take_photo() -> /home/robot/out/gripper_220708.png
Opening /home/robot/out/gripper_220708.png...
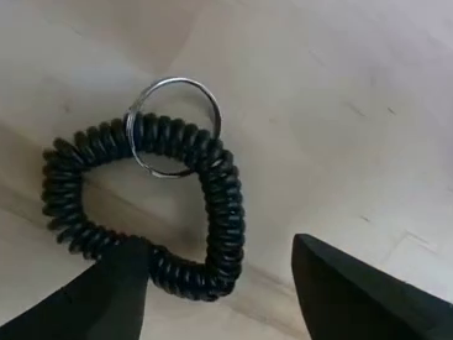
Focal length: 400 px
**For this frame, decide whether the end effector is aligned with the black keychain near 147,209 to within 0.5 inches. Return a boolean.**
False

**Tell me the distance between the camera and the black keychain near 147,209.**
Around 4.4 inches

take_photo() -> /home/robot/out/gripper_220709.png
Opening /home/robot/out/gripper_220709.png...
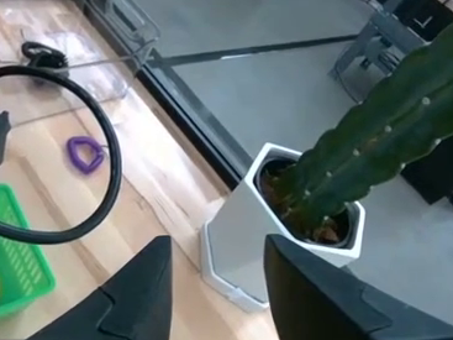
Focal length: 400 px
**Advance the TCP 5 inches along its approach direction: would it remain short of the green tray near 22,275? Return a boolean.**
True

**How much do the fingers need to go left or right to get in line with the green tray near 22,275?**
Left 6.3 inches

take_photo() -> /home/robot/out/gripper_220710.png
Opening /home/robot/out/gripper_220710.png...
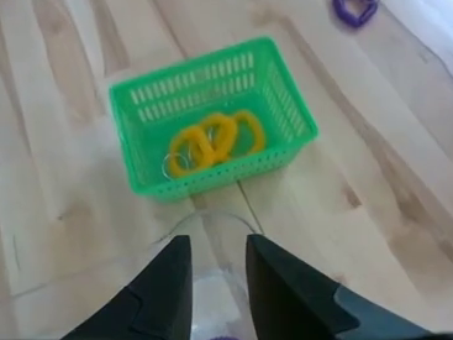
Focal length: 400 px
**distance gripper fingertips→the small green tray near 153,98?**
Around 11.4 inches

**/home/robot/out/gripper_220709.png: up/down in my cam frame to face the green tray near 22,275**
Down

